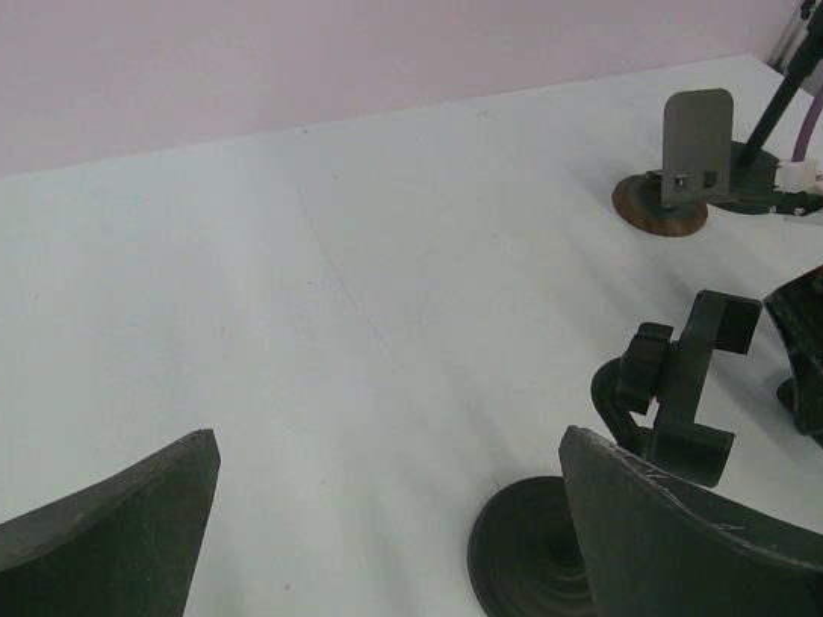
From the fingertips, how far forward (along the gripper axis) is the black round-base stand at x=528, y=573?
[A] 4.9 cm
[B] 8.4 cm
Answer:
[A] 4.9 cm
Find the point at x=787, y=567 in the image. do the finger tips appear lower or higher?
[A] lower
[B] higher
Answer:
[B] higher
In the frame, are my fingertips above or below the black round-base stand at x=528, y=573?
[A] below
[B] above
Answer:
[B] above
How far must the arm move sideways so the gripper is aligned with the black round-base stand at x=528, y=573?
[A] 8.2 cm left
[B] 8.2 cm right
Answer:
[B] 8.2 cm right
